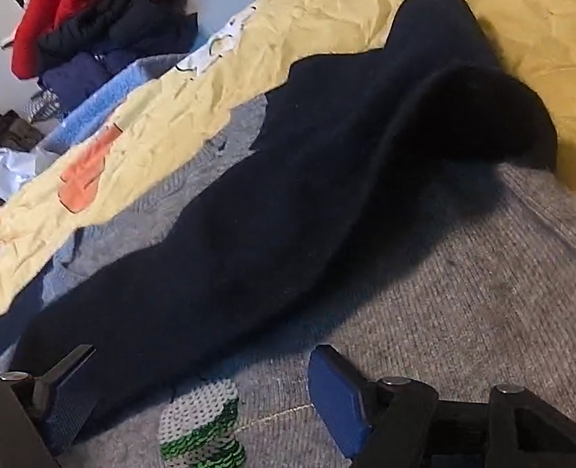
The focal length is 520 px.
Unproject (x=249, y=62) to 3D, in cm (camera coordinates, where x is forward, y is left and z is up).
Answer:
(40.9, 2.9, 13.9)

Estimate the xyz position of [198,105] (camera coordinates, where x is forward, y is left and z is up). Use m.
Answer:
(0.420, 0.072, 0.107)

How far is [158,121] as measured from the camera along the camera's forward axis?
17.65 inches

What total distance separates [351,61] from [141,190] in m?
0.19

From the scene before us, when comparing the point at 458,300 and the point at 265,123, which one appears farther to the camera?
the point at 265,123

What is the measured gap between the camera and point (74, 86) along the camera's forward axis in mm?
1462

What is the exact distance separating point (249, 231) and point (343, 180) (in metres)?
0.04

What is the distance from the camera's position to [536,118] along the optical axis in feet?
0.47

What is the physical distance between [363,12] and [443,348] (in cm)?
27.4

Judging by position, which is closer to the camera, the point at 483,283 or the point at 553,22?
the point at 483,283

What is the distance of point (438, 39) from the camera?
19.5 centimetres

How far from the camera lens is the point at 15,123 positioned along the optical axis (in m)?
2.48

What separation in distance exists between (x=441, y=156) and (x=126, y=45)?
4.913ft

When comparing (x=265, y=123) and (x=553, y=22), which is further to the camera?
(x=265, y=123)

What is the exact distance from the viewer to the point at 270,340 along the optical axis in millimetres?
176

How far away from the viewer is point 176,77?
0.53m

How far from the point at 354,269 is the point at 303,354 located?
0.03 m

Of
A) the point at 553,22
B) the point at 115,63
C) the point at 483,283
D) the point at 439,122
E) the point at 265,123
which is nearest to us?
the point at 483,283

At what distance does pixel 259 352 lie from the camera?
175 millimetres

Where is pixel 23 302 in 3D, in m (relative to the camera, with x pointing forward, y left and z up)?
(0.367, 0.204, -0.054)

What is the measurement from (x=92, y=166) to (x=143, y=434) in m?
0.36

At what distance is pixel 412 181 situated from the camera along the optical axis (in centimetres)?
17.2

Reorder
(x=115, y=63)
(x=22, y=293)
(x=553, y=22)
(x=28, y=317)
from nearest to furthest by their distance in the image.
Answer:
(x=553, y=22) < (x=28, y=317) < (x=22, y=293) < (x=115, y=63)
